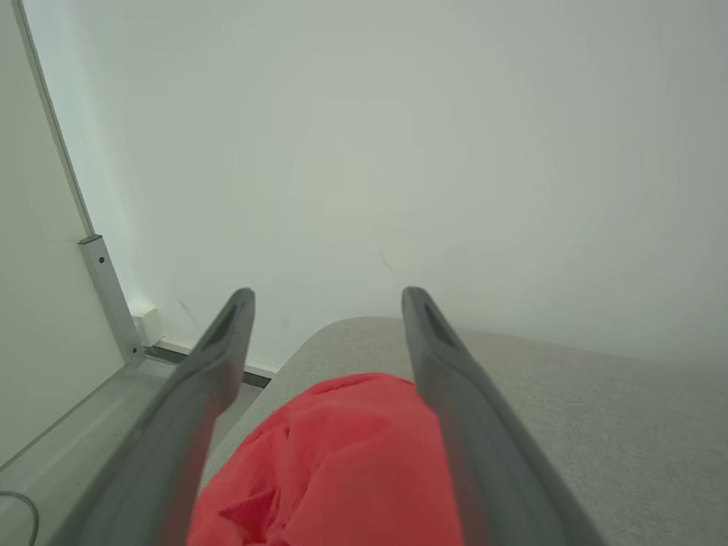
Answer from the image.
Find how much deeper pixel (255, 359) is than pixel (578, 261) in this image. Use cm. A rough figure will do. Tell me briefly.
24 cm, approximately.
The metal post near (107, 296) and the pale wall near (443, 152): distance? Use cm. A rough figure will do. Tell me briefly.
About 70 cm.
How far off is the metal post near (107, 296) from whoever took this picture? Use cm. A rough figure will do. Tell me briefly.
70 cm from the camera.
